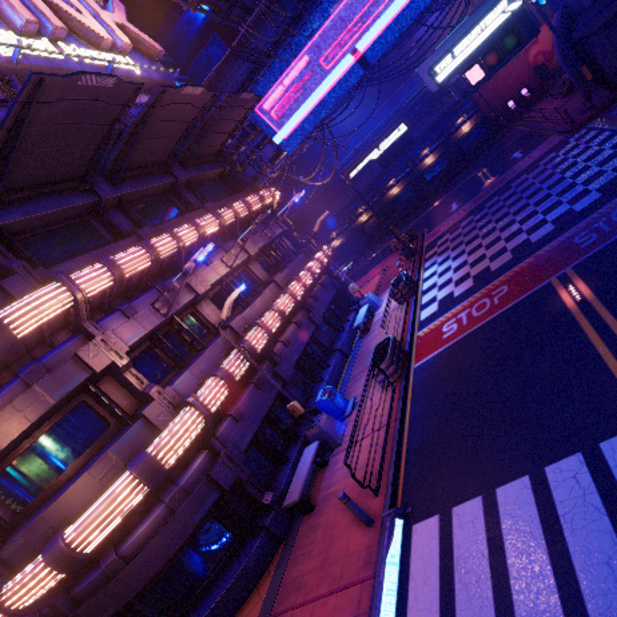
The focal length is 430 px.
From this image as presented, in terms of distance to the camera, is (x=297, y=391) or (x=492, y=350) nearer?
(x=492, y=350)

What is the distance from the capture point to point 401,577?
8261 millimetres

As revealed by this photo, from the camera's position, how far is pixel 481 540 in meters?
7.51

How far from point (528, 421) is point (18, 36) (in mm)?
20445

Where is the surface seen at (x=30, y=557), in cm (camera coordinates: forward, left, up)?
(1061, 658, -593)

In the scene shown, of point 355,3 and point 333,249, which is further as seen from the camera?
point 333,249

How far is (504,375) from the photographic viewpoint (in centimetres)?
1080

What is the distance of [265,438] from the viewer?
14633 mm

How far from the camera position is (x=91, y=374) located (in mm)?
11447

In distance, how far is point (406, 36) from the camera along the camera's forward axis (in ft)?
86.6

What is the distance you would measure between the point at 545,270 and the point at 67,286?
14.1m

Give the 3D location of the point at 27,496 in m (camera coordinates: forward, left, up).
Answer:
(11.14, 6.98, -4.70)

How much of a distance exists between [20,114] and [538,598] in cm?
1439

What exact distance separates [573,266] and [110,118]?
14981 mm

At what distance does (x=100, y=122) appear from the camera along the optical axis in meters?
13.6

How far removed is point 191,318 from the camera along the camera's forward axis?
16381mm

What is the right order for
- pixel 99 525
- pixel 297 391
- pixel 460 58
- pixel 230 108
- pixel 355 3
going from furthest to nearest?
pixel 355 3 > pixel 230 108 > pixel 297 391 > pixel 460 58 > pixel 99 525

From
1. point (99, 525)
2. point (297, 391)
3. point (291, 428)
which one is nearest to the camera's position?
point (99, 525)

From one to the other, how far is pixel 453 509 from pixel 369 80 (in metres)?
26.8

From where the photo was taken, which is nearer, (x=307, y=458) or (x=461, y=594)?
(x=461, y=594)

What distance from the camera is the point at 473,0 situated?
4354 cm

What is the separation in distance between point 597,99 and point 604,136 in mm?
5365

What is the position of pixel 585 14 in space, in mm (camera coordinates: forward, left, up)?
(22679, -15336, 16237)
